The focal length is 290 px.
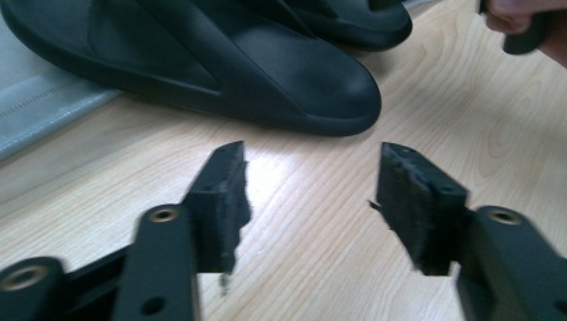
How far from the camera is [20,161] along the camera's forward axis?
17.7 cm

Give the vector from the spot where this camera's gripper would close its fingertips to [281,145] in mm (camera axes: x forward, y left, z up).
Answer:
(115, 12, 14)

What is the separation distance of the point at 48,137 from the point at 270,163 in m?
0.148

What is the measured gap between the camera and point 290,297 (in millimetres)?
177

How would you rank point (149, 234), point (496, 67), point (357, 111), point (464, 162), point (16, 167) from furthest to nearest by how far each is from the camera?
1. point (496, 67)
2. point (464, 162)
3. point (357, 111)
4. point (16, 167)
5. point (149, 234)

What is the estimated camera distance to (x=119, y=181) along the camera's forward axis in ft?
0.608

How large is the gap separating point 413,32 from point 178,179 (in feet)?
1.037

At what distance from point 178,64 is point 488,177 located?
27.9 cm

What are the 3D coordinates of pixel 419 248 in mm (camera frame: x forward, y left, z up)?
(78, -37, -24)

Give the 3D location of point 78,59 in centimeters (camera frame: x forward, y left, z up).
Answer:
(17.8, 12.7, 6.3)

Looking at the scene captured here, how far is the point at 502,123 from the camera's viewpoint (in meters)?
0.303

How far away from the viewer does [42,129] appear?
182 mm

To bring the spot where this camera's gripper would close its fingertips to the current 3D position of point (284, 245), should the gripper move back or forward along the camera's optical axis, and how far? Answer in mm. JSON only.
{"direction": "forward", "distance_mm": 80}

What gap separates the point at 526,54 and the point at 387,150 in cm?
21.3

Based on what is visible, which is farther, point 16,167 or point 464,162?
point 464,162

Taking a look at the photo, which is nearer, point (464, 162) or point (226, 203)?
point (226, 203)

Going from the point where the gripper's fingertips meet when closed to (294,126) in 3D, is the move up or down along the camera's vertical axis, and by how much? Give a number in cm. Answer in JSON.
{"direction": "up", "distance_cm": 2.8}

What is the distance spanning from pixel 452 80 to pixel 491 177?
0.116 m

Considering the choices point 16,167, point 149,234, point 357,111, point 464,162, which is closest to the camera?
point 149,234

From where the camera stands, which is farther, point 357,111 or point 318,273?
point 357,111

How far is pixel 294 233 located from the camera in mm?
197

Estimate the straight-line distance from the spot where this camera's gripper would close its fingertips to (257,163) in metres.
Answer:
0.107

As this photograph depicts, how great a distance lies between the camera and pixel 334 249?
198 mm

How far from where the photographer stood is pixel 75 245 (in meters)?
0.163

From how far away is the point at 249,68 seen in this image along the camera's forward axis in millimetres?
191

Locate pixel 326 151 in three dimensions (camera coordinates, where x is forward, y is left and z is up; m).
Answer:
(0.234, -0.035, 0.007)
